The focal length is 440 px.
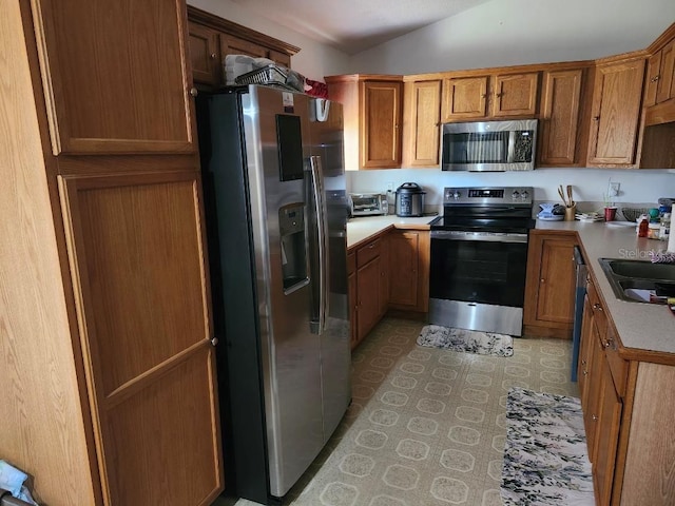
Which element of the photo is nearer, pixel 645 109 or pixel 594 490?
pixel 594 490

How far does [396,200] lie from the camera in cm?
425

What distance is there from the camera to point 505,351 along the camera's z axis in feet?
11.2

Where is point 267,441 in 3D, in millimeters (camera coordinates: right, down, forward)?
(-296, 796, 1877)

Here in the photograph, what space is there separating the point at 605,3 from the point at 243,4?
284 cm

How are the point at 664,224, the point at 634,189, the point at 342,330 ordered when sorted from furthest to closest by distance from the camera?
the point at 634,189, the point at 664,224, the point at 342,330

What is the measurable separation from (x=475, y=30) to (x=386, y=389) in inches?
124

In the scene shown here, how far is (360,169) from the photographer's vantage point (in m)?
3.95

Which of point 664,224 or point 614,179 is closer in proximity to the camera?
point 664,224

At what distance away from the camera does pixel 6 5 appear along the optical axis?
3.27ft

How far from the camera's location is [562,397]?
9.03 ft

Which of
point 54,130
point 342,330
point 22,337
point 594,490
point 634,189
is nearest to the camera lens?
point 54,130

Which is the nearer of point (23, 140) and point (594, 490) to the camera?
point (23, 140)

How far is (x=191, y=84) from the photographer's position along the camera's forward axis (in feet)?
4.96

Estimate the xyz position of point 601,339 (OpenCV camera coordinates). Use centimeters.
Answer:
(111, 36, 186)

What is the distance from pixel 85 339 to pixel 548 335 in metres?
3.47

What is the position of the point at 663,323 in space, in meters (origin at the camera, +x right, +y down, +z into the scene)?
(1.15, 0.25, 1.56)

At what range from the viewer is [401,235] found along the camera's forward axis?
3850mm

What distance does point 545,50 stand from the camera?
12.3 feet

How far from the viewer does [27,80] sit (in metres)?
1.03

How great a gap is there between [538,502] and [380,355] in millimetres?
1556

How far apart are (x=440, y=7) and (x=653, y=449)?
11.2 ft

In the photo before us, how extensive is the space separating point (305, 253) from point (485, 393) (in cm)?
162
